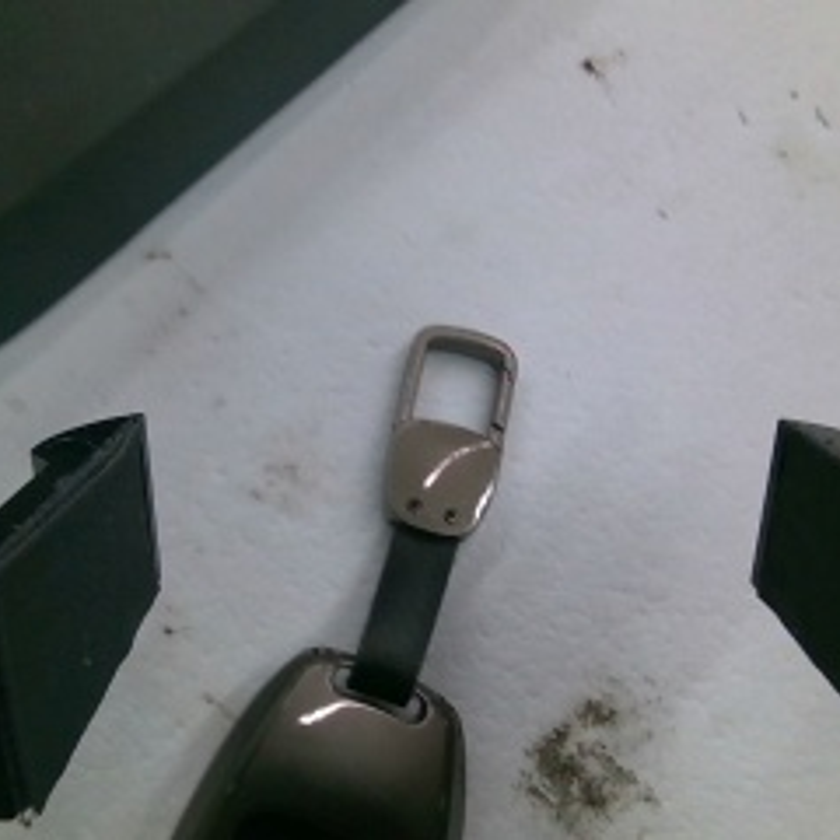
For this image, determine the depth of the metal clip.
A) 13.9 cm B) 21.1 cm C) 9.2 cm D) 32.0 cm
A
To grasp the metal clip, what opening width is needed?
A) 2.1 cm B) 1.0 cm
A
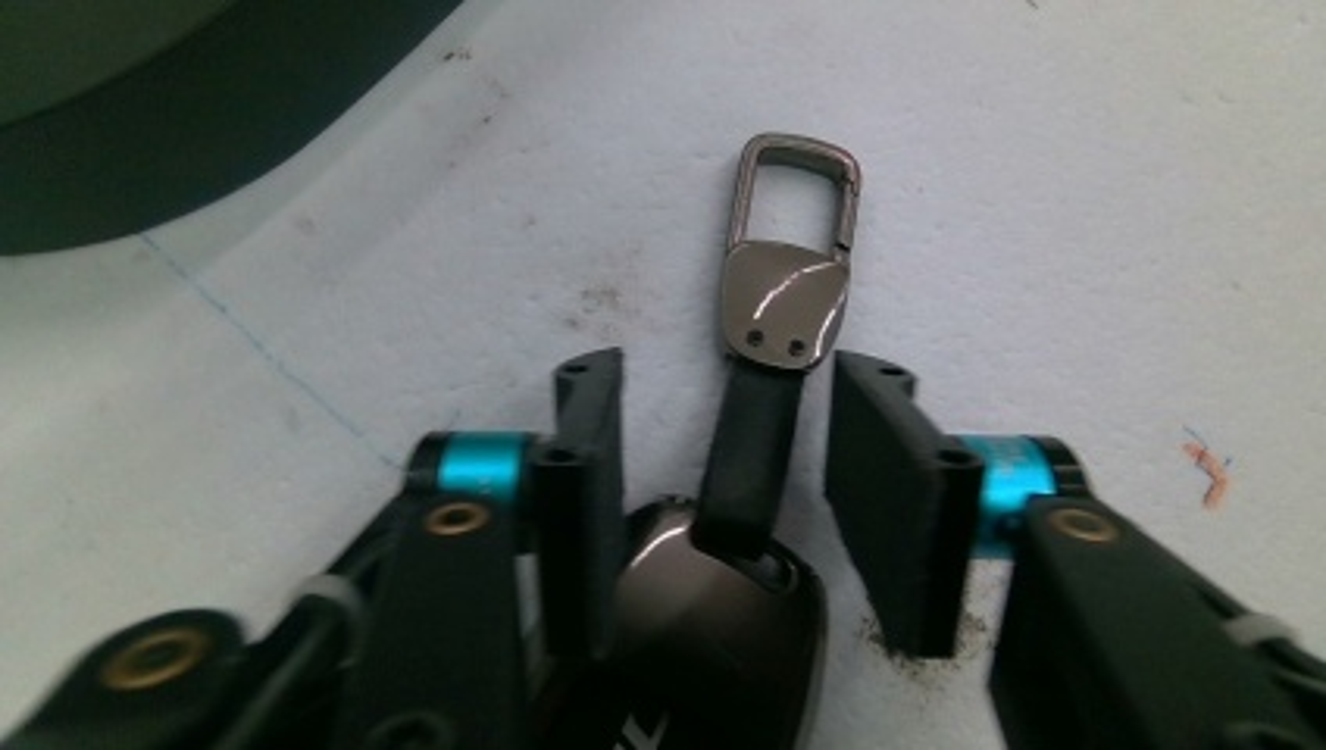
For this image, determine the depth of the metal clip.
A) 21.9 cm B) 11.0 cm
B
